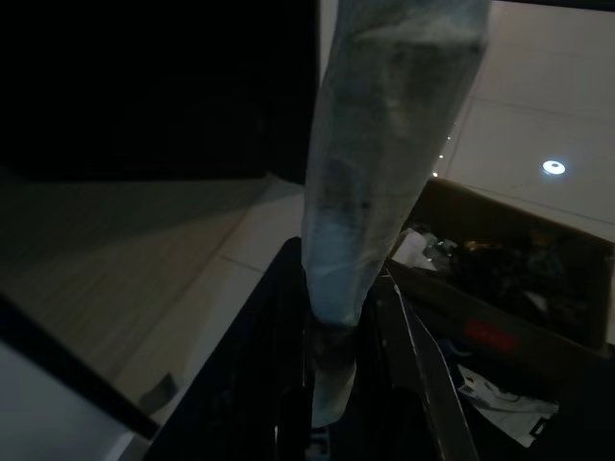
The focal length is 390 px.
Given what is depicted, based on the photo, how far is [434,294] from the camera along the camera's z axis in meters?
0.760

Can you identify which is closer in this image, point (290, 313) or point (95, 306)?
point (290, 313)

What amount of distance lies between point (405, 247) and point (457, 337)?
0.225m

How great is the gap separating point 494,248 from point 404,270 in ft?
0.718

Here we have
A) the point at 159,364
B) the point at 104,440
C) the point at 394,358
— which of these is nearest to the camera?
the point at 394,358

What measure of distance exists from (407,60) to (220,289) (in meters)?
0.907

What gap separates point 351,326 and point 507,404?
0.800 metres

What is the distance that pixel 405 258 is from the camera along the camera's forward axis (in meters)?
0.869

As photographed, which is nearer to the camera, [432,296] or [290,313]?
[290,313]

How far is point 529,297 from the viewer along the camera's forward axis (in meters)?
0.786

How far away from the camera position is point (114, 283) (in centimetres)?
92.4

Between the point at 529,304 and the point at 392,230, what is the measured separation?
0.845m

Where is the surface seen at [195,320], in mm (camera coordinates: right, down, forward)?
(-258, 199, 864)

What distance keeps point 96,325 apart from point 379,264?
0.957m

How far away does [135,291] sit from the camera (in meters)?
0.911

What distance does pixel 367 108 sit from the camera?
5.2 centimetres

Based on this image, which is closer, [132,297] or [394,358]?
[394,358]

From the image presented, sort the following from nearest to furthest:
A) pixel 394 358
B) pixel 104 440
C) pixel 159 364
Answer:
pixel 394 358 < pixel 104 440 < pixel 159 364

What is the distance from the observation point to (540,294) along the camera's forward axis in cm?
80.2

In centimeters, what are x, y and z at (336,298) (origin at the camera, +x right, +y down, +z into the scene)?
(0.5, 1.2, 7.0)

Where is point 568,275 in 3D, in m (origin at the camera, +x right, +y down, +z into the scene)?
(0.572, 0.094, 0.836)

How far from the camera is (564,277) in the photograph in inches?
32.75

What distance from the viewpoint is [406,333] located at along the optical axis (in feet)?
0.230
